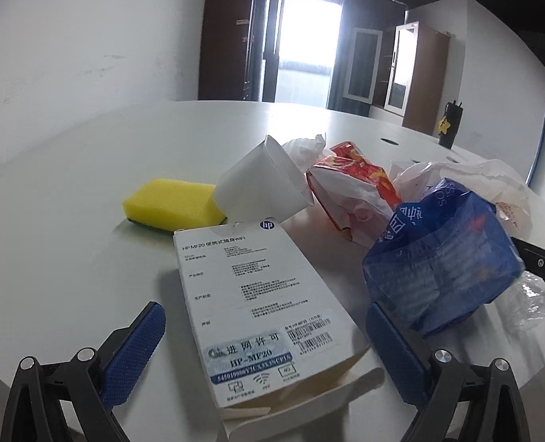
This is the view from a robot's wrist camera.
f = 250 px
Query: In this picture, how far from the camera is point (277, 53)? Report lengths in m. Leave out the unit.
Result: 2.829
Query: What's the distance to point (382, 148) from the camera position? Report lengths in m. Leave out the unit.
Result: 0.562
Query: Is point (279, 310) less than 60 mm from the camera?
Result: No
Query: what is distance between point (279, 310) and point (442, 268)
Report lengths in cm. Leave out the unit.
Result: 10.1
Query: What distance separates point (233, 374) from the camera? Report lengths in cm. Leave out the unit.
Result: 8.2
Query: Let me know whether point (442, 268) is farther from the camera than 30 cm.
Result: No
